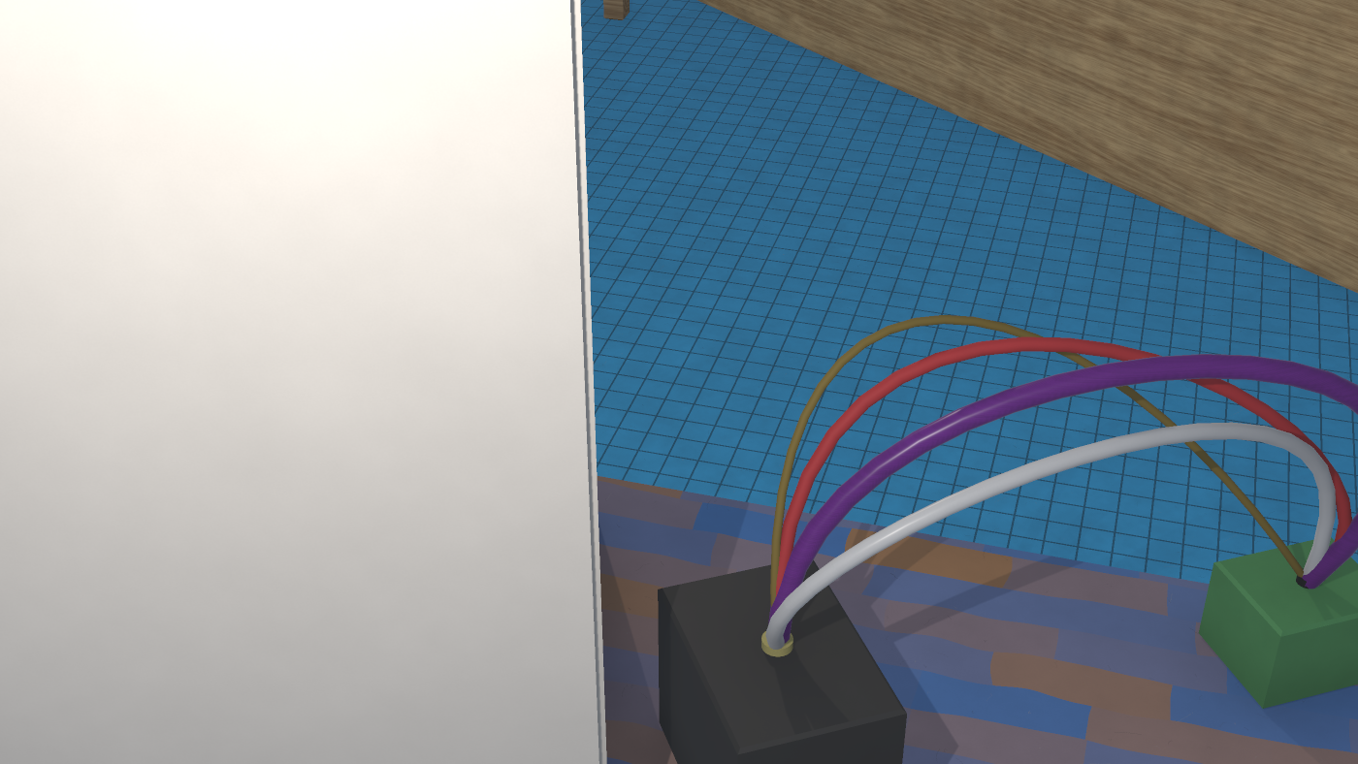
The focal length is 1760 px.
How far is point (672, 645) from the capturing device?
0.934m

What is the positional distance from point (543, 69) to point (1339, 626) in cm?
61.6

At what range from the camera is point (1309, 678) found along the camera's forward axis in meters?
1.007

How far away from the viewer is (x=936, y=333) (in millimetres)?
2993

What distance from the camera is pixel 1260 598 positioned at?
1.001m

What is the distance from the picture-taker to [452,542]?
2.380 ft

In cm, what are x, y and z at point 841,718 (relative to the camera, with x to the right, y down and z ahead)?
(8.0, 16.5, 86.1)

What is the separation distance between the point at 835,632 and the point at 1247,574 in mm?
271

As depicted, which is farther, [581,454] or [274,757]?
[274,757]

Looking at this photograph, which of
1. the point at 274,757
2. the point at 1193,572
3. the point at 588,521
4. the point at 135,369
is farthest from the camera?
the point at 1193,572

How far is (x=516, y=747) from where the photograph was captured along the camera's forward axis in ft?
2.602

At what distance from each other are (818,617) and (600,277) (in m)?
2.258

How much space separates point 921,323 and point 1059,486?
71.53 inches

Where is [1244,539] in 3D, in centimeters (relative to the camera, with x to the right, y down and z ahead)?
(81.5, 22.7, 253.0)

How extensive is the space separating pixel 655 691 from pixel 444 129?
489mm

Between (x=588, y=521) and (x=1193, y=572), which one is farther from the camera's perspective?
(x=1193, y=572)

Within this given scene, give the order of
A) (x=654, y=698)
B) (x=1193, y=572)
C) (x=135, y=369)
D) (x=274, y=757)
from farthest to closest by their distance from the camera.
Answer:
(x=1193, y=572) > (x=654, y=698) > (x=274, y=757) > (x=135, y=369)

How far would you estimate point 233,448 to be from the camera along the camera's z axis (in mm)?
692

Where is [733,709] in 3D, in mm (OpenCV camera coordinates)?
(27, 162, 867)

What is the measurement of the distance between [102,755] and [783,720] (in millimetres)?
317

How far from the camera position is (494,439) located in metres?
0.698

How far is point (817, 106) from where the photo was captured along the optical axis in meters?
3.745

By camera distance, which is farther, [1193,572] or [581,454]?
[1193,572]
